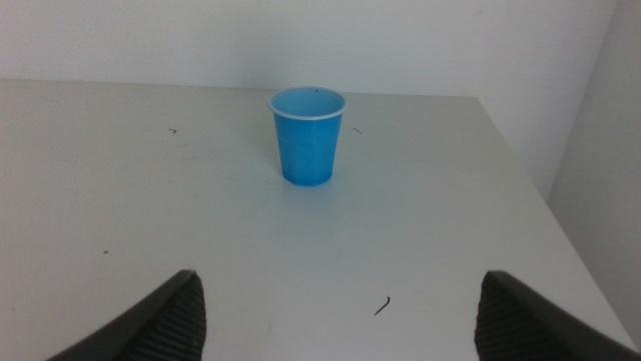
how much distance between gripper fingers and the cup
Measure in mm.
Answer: The separation between the fingertips and the cup measures 282 mm.
